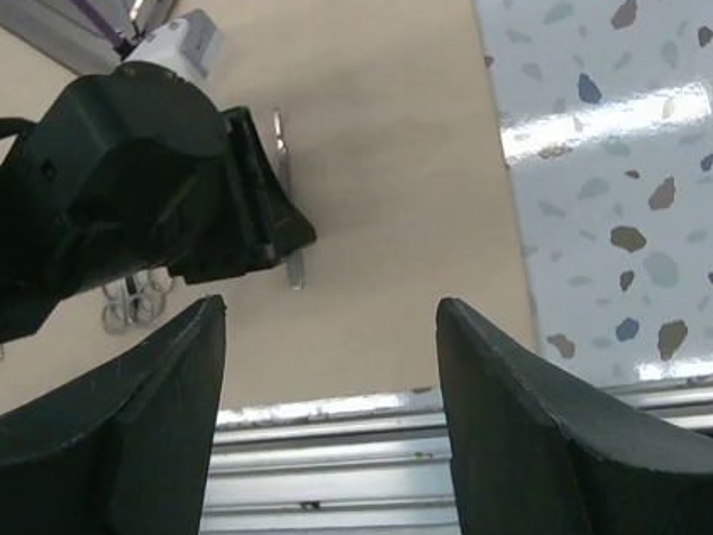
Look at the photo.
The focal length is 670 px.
Estimate how far the point at (373, 88) lies from the point at (232, 254) in the physical scene. I need it in centimeters.
Answer:
17.0 centimeters
Estimate how far the point at (475, 259) lies from the point at (317, 359) in the physical scene. I need it in centimeters.
Answer:
13.6 centimeters
Identify the one closer to the camera: the point at (288, 429) or the point at (232, 254).
Answer:
the point at (232, 254)
For this image, determine the depth of the point at (90, 388). I need it in centimeters.
Answer:
9.1 centimeters
